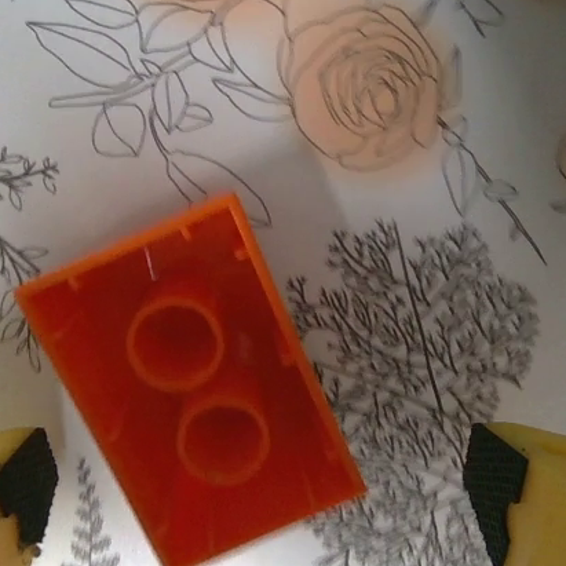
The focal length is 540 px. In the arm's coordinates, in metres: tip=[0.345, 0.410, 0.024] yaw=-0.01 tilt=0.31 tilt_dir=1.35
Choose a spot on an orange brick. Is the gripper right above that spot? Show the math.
Orange brick: pixel (189, 397)
Spot straight below the gripper: (261, 451)
Gap right in the image ≈ -0.011 m
Gap up in the image ≈ 0.016 m
Image right, in the arm's axes = (cos(yaw), sin(yaw)) = (cos(-0.01), sin(-0.01)) = (1.000, -0.010)
Image up, in the arm's axes = (-sin(yaw), cos(yaw)) = (0.010, 1.000)
Move = gap right × image right + gap up × image up = -0.011 × (1.000, -0.010) + 0.016 × (0.010, 1.000) = (-0.011, 0.016) m
New position = tip + move = (0.345, 0.410) + (-0.011, 0.016) = (0.334, 0.426) m
Length of the move = √((-0.011)² + 0.016²) = 0.019 m
Lined up (within 0.02 m)? 0.019 < 0.02, so yes
